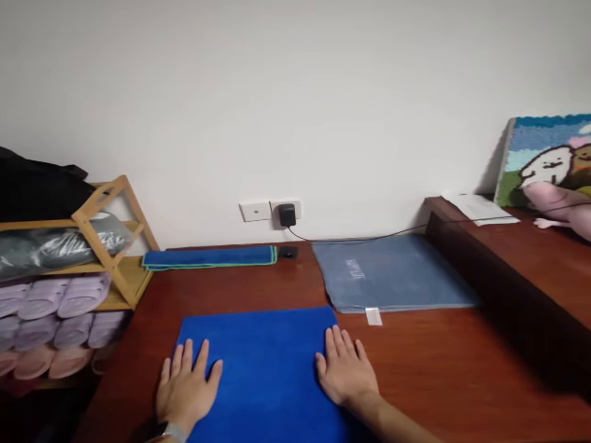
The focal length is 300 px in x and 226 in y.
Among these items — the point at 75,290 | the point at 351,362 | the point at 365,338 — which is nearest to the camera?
the point at 351,362

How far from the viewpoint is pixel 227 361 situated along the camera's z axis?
2.091 feet

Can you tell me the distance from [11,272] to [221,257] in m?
0.478

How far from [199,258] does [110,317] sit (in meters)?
0.343

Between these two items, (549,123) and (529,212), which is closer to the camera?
(549,123)

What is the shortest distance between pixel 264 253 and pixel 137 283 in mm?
373

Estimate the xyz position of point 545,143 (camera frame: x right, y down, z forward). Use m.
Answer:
(0.614, -0.258, 0.767)

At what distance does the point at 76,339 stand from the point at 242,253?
55.6cm

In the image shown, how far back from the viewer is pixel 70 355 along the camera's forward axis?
3.227 feet

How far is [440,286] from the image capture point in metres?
0.813

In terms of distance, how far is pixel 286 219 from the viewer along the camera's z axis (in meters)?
0.853

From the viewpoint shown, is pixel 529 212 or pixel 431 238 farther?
pixel 431 238

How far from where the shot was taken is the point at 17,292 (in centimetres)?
78.6

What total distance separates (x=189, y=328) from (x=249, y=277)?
204mm

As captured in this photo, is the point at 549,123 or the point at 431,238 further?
the point at 431,238

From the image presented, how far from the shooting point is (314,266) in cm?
87.5

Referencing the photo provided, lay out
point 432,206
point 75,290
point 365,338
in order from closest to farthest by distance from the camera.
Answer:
point 365,338 → point 75,290 → point 432,206

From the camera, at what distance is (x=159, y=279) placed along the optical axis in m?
0.851

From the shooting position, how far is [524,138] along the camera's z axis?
0.759 m

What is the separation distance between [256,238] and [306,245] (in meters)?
0.160

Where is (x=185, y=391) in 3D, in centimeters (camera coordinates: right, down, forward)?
(-19.0, 37.7, 55.7)

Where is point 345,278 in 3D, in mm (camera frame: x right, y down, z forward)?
(127, 192, 844)

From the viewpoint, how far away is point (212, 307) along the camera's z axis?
29.23 inches
